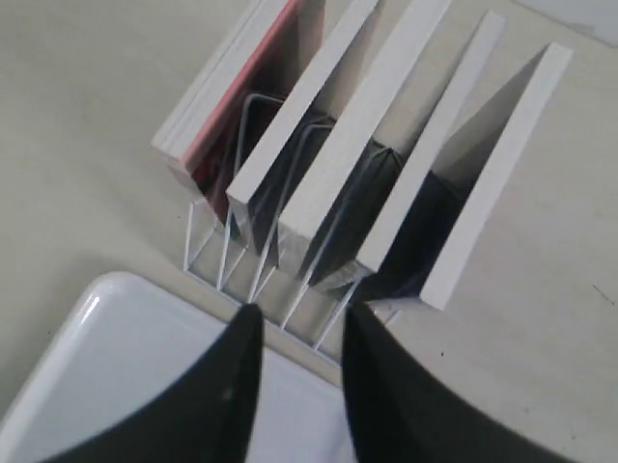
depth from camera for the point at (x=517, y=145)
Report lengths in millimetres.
The point at (x=517, y=145) sits about 221mm away.

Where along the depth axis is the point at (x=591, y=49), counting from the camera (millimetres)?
Approximately 470mm.

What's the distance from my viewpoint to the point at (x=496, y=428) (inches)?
The point at (x=496, y=428) sits about 2.8in away.

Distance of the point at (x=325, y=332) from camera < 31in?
Yep.

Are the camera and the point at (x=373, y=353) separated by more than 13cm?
Nope.

